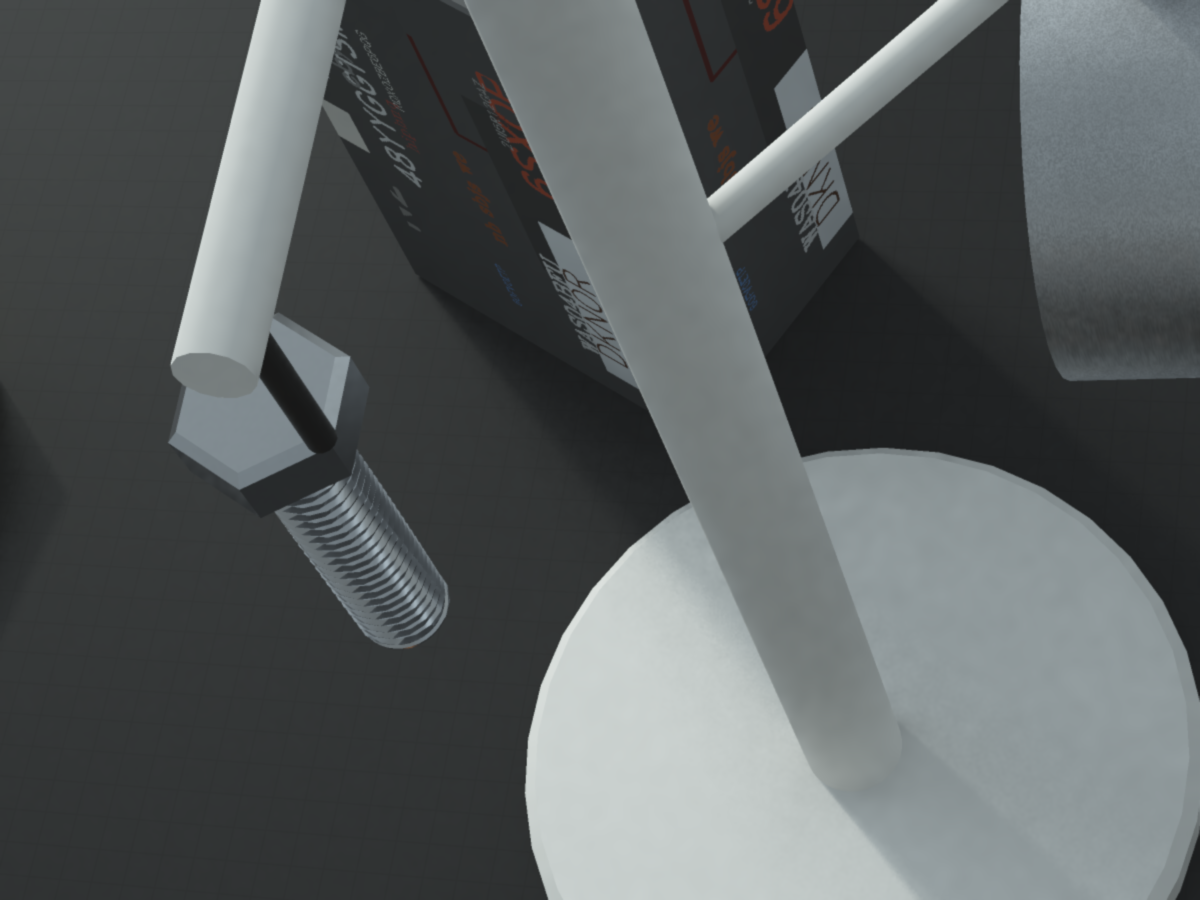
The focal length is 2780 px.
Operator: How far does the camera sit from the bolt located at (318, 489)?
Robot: 29.8 cm
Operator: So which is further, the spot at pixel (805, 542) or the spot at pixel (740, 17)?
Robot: The spot at pixel (740, 17)
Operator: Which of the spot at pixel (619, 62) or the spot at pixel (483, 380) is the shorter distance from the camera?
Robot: The spot at pixel (619, 62)
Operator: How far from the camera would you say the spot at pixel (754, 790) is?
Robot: 60.9 cm
